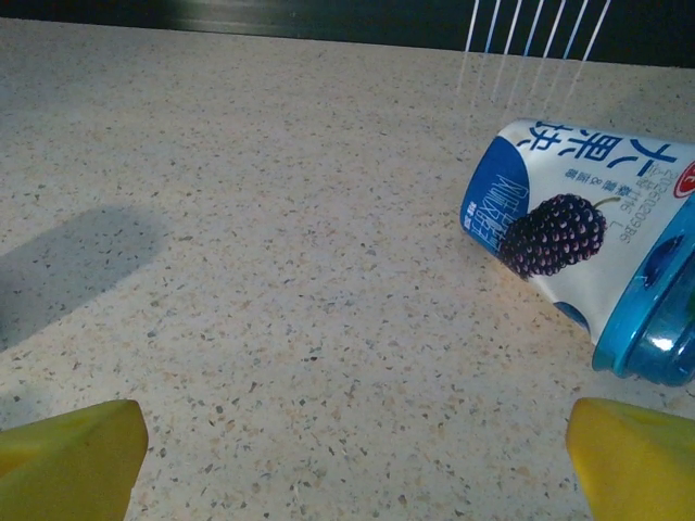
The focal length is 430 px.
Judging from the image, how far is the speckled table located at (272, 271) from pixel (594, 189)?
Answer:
about 0.148 m
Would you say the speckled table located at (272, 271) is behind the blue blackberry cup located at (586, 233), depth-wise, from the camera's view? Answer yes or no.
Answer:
yes
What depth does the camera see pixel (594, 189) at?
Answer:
about 0.160 m
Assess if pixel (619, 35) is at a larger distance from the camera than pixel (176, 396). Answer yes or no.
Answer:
yes
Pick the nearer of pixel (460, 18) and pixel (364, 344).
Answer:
pixel (364, 344)
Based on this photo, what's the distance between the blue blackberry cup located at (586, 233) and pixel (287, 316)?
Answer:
about 0.131 m
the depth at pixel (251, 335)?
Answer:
about 0.192 m
